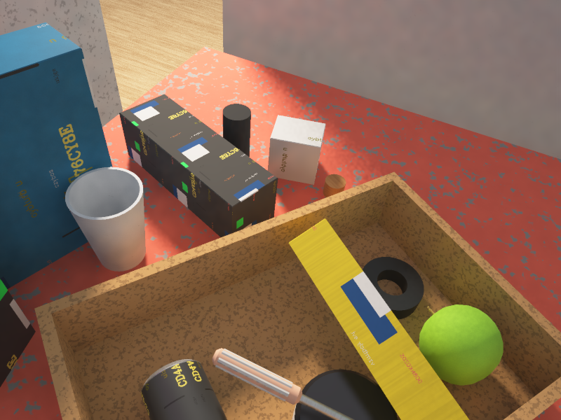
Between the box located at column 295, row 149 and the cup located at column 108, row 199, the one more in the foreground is the cup.
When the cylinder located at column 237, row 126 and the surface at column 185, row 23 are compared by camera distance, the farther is the surface at column 185, row 23.
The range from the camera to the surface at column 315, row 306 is 0.469 m.
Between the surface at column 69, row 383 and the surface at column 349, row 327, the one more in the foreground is the surface at column 69, row 383.
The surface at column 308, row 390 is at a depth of 0.374 m.
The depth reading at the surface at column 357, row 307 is 0.384 m.
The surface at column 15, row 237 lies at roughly 0.428 m from the camera.
